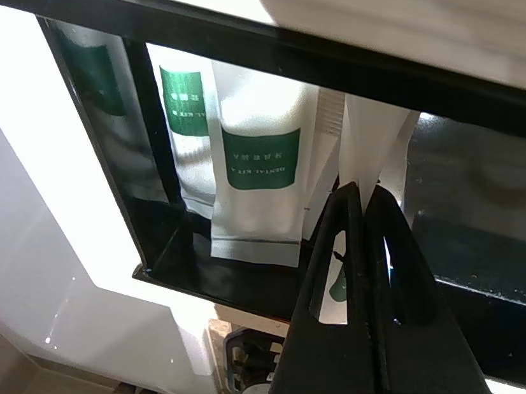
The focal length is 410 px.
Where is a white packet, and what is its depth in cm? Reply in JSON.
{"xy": [267, 102], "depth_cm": 12.6}
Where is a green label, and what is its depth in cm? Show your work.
Location: (262, 156)
Endpoints: (225, 159), (297, 159)
Span in pixels = 297 - 225 = 72 px
True span ~ 2.5 cm
Depth = focal length * true span / span in pixels = 410 * 2.5 / 72 = 14.2 cm
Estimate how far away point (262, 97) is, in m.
0.125
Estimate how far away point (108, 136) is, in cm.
13.9
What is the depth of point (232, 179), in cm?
15.2
